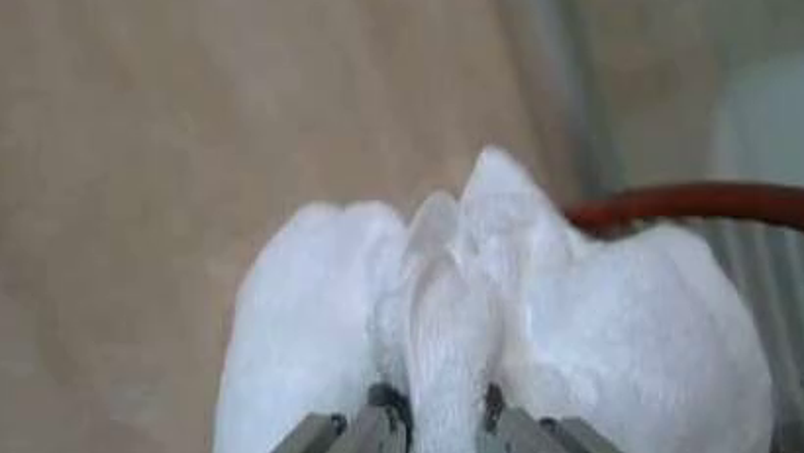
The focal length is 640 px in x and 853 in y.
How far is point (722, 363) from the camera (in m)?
0.23
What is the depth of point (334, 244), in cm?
23.9
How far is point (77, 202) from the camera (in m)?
0.20
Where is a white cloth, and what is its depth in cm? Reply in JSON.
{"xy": [630, 336], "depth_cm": 22.0}
